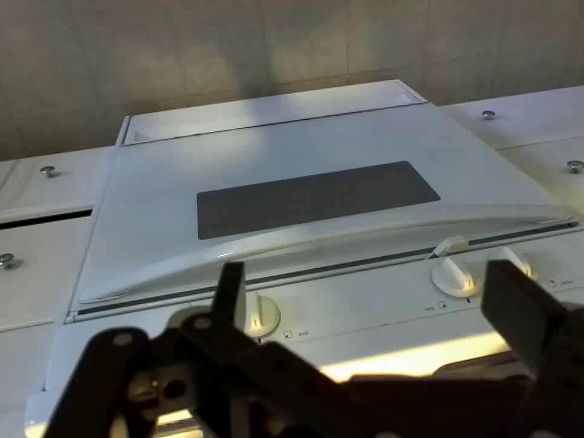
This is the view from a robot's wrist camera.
Q: what is distance of the spot at [463, 123] to the camera
A: Around 42.9 inches
Q: Find the distance between the spot at [168, 62] and the camera.
A: Around 45.7 inches
Q: How far away does the spot at [48, 62] sit from the point where this was shot?
A: Around 43.9 inches
Q: Tell me how far into the scene the spot at [443, 275] sits, measured from the camera.
A: Around 22.0 inches
Q: what's the real distance the spot at [258, 126] to the spot at [184, 47]
A: Around 12.7 inches
Q: Report the depth value at the spot at [258, 126].
A: Around 40.8 inches
